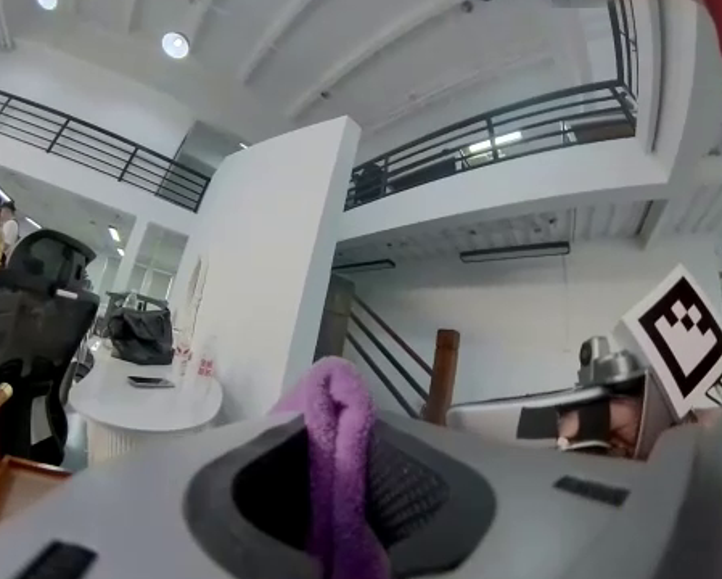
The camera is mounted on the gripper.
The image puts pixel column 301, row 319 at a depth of 0.77 m.
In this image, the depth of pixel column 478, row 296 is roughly 3.12 m.
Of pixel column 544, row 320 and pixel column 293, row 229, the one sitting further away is pixel column 544, row 320.
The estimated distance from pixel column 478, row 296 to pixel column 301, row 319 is 2.94 m.
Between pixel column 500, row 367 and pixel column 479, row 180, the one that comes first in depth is pixel column 479, row 180.
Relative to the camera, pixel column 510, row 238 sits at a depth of 2.82 m.
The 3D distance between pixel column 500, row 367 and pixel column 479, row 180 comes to 2.06 m.
